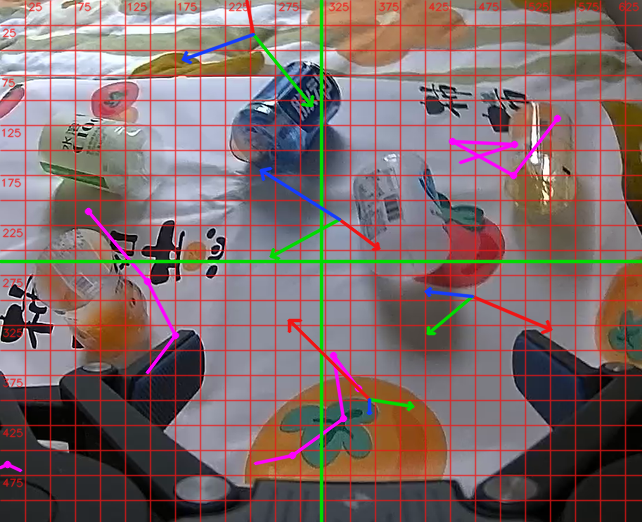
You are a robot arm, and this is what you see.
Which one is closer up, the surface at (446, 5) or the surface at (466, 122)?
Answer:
The surface at (466, 122).
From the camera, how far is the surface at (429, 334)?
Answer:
36.4 cm.
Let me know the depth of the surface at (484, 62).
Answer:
78.5 cm.
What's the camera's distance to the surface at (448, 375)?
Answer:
34.6 cm.
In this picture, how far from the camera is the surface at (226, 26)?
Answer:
89.8 cm.
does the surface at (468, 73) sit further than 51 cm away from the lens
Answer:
Yes.
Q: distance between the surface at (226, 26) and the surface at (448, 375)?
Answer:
79.8 cm.
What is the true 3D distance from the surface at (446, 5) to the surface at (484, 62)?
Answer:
20.6 cm.
